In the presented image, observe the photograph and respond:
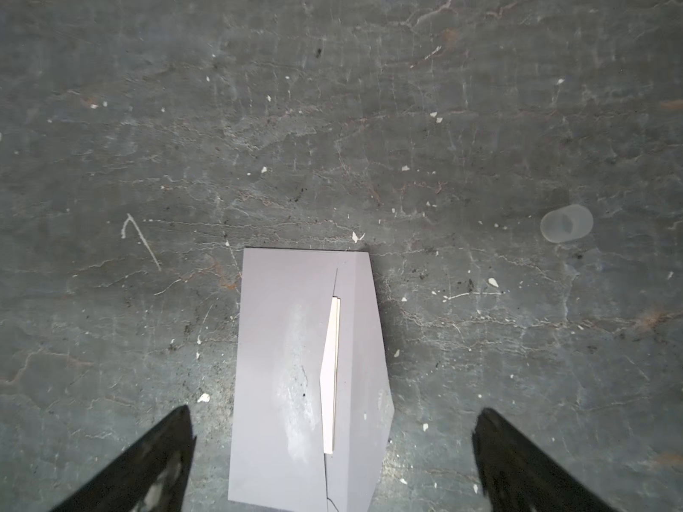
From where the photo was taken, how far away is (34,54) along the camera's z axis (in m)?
0.331

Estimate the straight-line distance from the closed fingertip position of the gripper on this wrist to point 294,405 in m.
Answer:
0.190

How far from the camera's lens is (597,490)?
232 mm

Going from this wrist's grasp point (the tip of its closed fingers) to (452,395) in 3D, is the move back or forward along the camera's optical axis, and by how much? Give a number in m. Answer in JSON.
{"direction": "forward", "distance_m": 0.155}

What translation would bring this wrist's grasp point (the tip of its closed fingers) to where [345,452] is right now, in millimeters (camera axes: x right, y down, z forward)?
(7, 114, 161)

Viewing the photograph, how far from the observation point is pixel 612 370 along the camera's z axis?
237mm

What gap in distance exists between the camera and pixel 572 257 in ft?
0.812

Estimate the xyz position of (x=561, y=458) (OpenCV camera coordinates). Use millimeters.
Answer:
(179, 154, 237)

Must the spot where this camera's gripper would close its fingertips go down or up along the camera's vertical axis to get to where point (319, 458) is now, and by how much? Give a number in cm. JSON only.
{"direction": "down", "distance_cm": 12.0}

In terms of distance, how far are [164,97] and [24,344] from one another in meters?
0.293

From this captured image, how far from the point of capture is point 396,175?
0.269 metres

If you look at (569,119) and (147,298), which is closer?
(569,119)

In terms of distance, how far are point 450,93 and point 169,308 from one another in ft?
1.102

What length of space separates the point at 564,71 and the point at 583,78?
17 millimetres

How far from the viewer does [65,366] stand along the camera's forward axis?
0.969 ft

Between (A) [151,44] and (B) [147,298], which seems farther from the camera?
(A) [151,44]

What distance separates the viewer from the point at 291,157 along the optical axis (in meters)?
0.283

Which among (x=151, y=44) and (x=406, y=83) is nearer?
(x=406, y=83)

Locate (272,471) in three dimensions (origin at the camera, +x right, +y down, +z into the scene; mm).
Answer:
(-63, 185, 261)

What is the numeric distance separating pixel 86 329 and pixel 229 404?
0.174 m

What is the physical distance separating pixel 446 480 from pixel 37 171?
51.7 centimetres

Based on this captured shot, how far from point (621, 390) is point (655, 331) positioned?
5.2 centimetres

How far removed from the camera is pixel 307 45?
289mm

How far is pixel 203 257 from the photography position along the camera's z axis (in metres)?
0.286

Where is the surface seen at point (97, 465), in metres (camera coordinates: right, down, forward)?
(-0.245, 0.198, 0.283)
